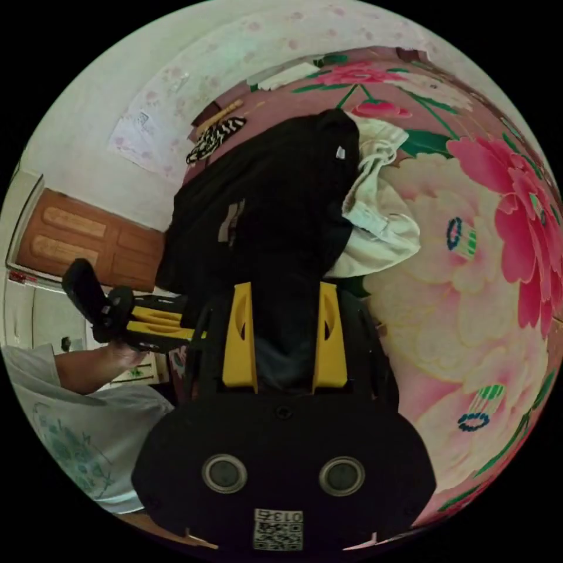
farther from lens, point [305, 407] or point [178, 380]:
point [178, 380]
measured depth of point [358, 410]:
4.4 cm
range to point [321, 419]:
4.3 cm
